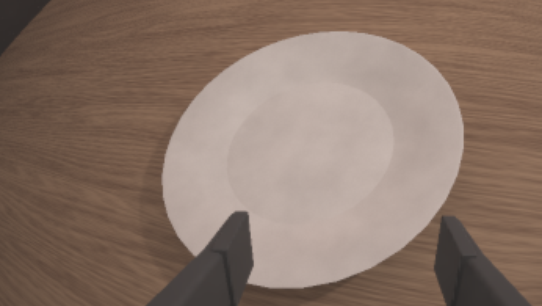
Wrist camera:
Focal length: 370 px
> Determine whether the plate at column 315, row 156 is positioned farther from the camera than point column 110, row 120. (Y/N)
N
> Determine whether point column 298, row 262 is positioned farther from the camera than point column 152, row 123. (Y/N)
N
> Determine whether point column 431, row 223 is positioned farther from the camera than point column 534, row 281. (Y/N)
Y
> Determine whether point column 122, row 153 is positioned farther from the camera than point column 523, row 182. (Y/N)
Y
